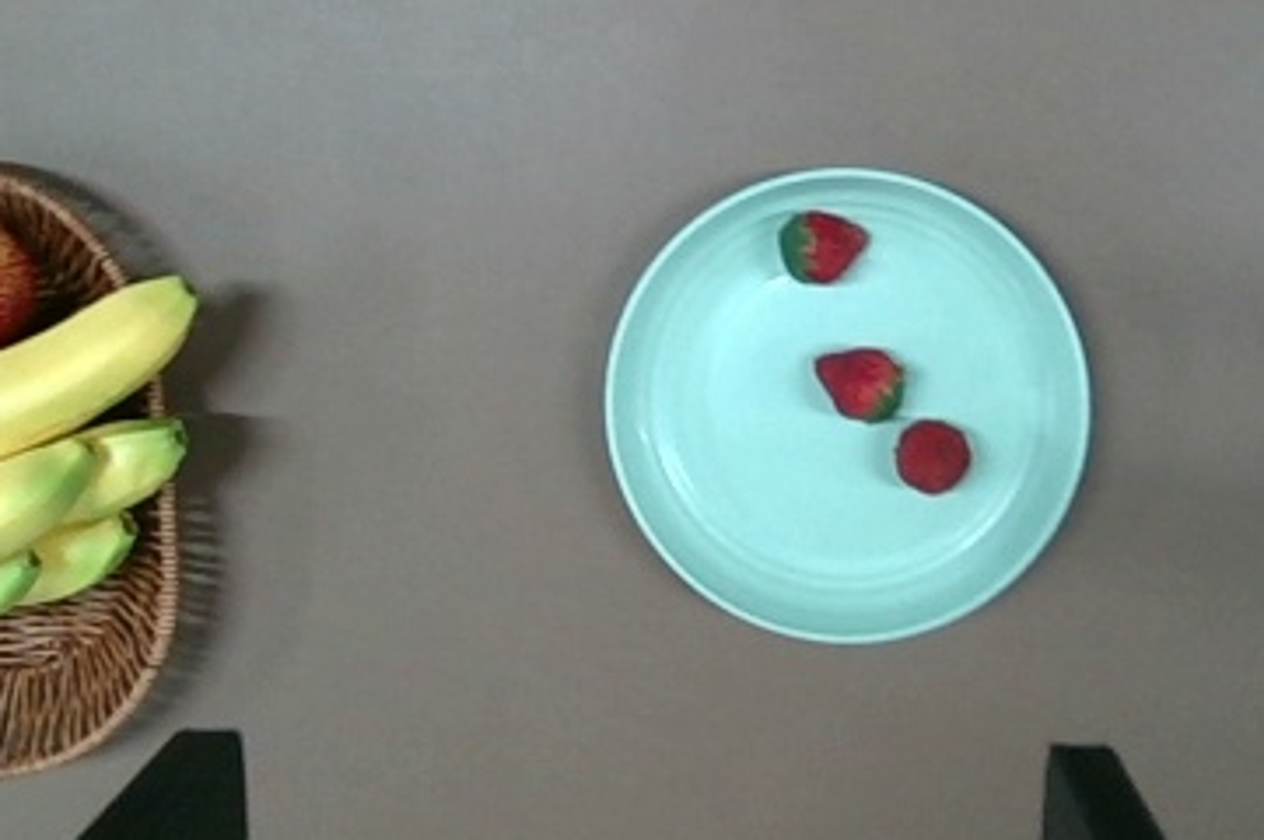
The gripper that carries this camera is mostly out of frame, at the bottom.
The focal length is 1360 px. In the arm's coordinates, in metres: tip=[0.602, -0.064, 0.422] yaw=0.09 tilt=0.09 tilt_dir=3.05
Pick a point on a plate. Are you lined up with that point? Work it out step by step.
Plate: at (716, 477)
Where the gripper would land: (797, 382)
Offset right in the image ≈ -0.037 m
Offset up in the image ≈ -0.042 m
Image right, in the arm's axes = (cos(yaw), sin(yaw)) = (cos(0.09), sin(0.09)) = (0.996, 0.090)
Image up, in the arm's axes = (-sin(yaw), cos(yaw)) = (-0.090, 0.996)
Move = offset right × image right + offset up × image up = -0.037 × (0.996, 0.090) + (-0.042) × (-0.090, 0.996) = (-0.033, -0.045) m
New position = tip + move = (0.602, -0.064) + (-0.033, -0.045) = (0.569, -0.109) m
Distance to move = √((-0.033)² + (-0.045)²) = 0.056 m
Lined up (within 0.02 m)? 0.056 ≥ 0.02, so no
